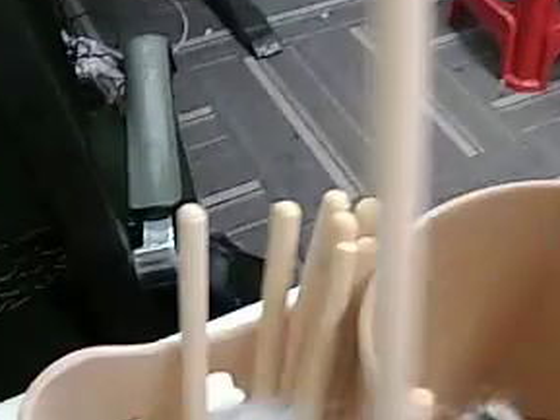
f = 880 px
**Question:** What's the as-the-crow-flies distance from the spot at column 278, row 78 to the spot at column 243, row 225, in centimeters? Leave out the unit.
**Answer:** 36.4

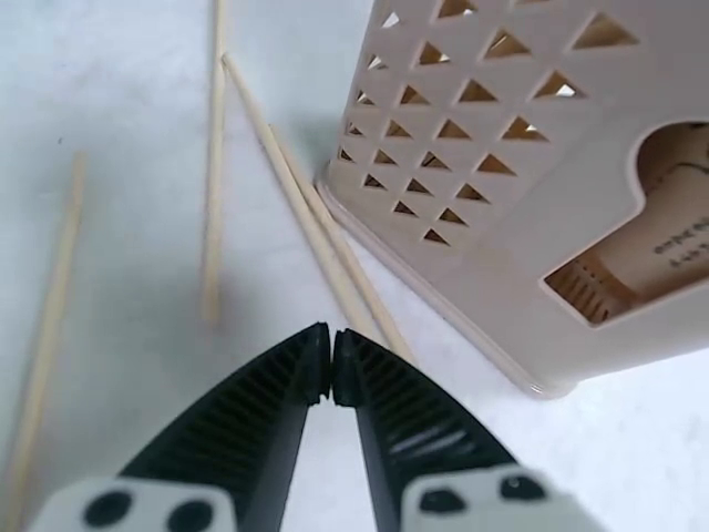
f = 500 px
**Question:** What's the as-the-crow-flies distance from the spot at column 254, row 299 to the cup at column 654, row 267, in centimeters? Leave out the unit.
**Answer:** 14.1

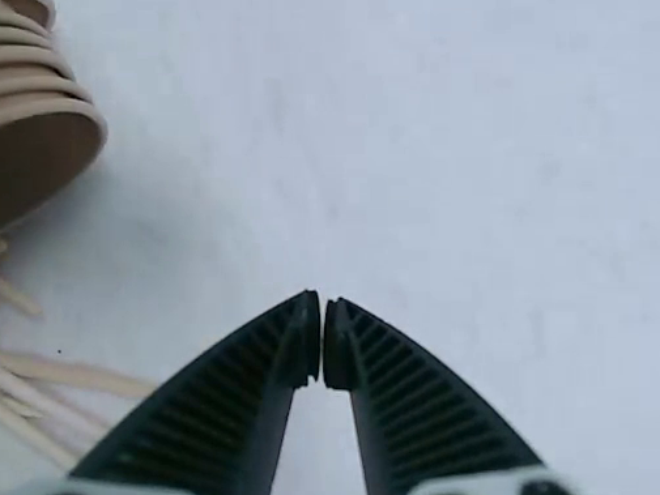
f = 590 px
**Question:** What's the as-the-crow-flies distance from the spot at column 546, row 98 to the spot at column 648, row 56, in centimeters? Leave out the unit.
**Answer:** 3.6

